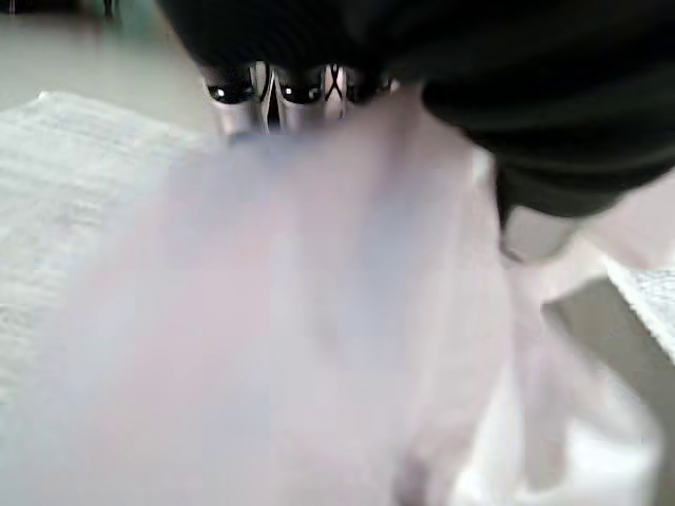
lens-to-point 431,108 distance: 7.2 cm
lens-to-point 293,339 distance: 14.3 cm
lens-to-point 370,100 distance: 11.4 cm
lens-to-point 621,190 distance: 6.8 cm
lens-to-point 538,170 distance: 7.3 cm
